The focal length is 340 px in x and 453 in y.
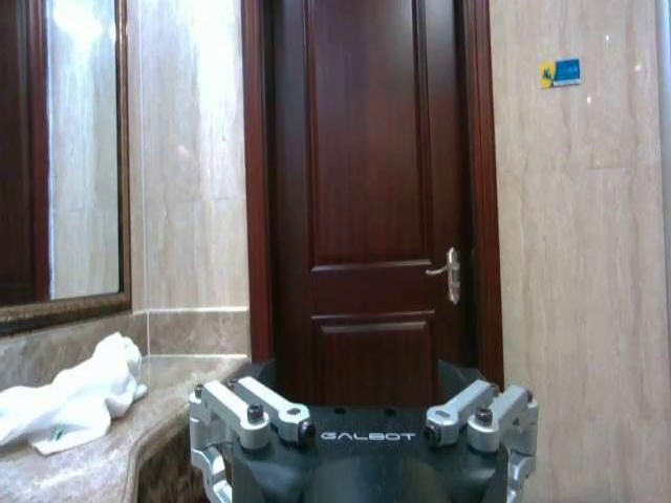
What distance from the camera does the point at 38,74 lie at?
48.28 inches

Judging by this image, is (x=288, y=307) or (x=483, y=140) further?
(x=288, y=307)

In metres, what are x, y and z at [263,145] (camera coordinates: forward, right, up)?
(1.158, -0.261, 0.279)

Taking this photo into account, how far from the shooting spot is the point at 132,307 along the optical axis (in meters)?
1.120

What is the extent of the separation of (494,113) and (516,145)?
10.6cm

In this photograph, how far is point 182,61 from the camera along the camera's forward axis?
1220 millimetres

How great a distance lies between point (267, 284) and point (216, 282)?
18.5 centimetres

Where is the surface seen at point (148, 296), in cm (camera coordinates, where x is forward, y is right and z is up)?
(118.6, -67.3, -11.0)

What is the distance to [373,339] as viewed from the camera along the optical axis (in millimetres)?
1229

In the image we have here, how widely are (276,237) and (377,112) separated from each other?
504mm

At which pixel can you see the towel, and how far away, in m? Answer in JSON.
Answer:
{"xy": [74, 403], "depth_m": 0.630}

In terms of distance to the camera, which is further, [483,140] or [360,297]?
[360,297]

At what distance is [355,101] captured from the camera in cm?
125.2

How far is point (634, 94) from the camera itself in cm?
108.1

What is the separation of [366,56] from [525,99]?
55.7 cm

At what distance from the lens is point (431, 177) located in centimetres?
122.0

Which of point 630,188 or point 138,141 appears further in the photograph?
point 138,141

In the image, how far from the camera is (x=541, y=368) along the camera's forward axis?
1.082 m
